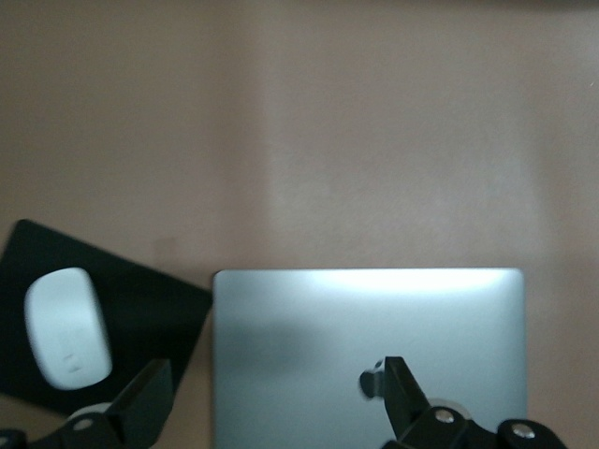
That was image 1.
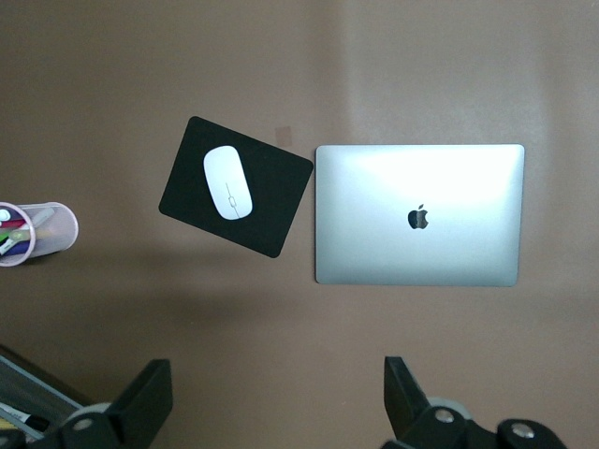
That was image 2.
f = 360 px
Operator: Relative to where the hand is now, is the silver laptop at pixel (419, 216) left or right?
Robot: Right
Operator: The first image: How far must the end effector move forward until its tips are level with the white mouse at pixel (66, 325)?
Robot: About 6.3 in
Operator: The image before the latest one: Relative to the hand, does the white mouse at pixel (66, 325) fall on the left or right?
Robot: Left
